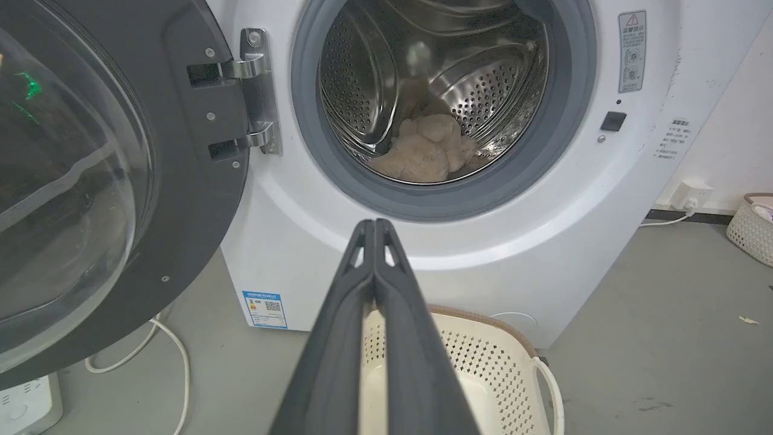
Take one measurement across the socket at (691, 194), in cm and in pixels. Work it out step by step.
Physical size ≈ 10.5 cm
Edges: (683, 209), (699, 181)
Size in pixels = √((699 − 683)² + (209 − 181)²) = 32 px
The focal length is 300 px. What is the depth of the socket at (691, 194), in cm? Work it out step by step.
Distance = focal length × physical size / size in pixels = 300 × 10.5 / 32 = 98.4 cm
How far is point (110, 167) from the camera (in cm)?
19.8
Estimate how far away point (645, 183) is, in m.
0.35
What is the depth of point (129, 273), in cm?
29.9
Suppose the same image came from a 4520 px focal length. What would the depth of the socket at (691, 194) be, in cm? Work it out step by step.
Distance = focal length × physical size / size in pixels = 4520 × 10.5 / 32 = 1483.1 cm
